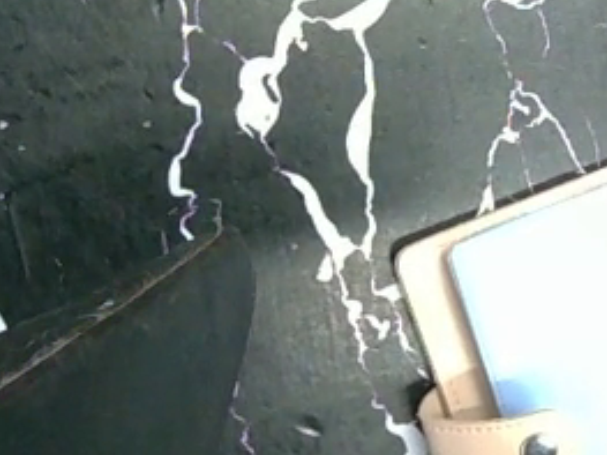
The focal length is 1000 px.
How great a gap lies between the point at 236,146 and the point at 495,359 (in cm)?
8.9

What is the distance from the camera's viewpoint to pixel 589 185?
0.276 meters

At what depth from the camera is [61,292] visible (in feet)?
0.902

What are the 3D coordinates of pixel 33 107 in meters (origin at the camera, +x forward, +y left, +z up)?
(0.267, 0.064, 0.030)

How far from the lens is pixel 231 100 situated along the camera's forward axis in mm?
269

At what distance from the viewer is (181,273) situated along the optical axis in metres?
0.134

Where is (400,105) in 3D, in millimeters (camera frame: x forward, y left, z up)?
(272, -27, 33)

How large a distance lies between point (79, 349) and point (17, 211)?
17.1cm

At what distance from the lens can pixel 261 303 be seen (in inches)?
11.00

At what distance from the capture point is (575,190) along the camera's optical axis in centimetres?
27.6

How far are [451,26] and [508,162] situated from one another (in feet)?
0.136

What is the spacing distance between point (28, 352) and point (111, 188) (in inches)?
6.58

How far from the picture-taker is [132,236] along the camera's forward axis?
0.274m

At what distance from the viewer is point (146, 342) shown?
0.397ft

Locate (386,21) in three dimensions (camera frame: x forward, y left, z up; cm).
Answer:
(26.8, -2.2, 5.5)

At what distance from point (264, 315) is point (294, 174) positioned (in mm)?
38

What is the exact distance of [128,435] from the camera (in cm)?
11.7

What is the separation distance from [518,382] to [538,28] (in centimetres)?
9.8
